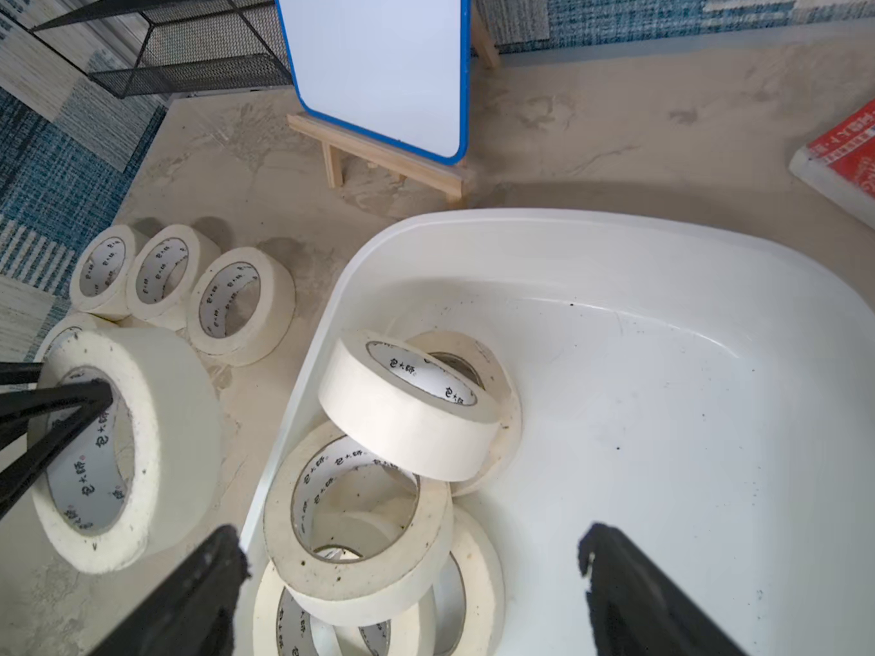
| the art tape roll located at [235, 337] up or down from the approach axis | down |
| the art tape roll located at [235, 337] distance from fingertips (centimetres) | 39.5 |
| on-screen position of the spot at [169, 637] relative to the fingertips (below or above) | below |
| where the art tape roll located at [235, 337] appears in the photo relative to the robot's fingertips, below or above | above |
